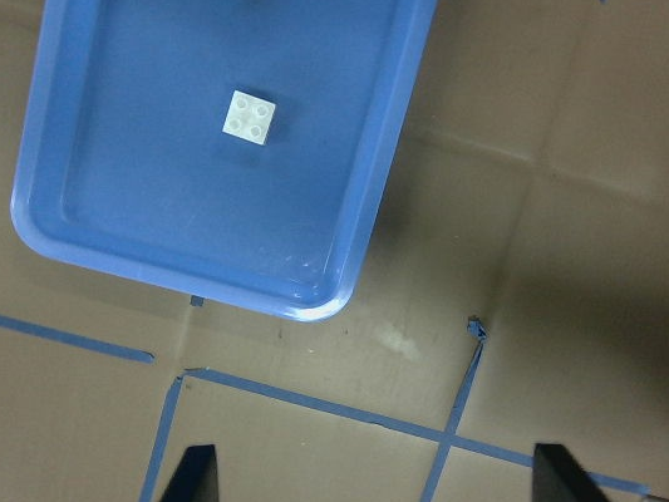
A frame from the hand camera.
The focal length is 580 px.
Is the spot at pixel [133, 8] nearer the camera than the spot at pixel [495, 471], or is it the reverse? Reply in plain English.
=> From the camera's viewpoint, the closer of the spot at pixel [133, 8] and the spot at pixel [495, 471] is the spot at pixel [133, 8].
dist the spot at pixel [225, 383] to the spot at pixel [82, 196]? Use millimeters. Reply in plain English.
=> Going straight from the spot at pixel [225, 383] to the spot at pixel [82, 196] covers 192 mm.
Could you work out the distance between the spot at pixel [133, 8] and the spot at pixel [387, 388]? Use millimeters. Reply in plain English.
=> As the crow flies, the spot at pixel [133, 8] to the spot at pixel [387, 388] is 364 mm.
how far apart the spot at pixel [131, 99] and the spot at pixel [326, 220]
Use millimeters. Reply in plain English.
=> The straight-line distance between the spot at pixel [131, 99] and the spot at pixel [326, 220] is 178 mm.
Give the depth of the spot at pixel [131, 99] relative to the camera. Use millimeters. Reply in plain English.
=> The spot at pixel [131, 99] has a depth from the camera of 448 mm.
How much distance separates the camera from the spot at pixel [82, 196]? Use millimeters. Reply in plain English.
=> The distance between the lens and the spot at pixel [82, 196] is 461 mm.
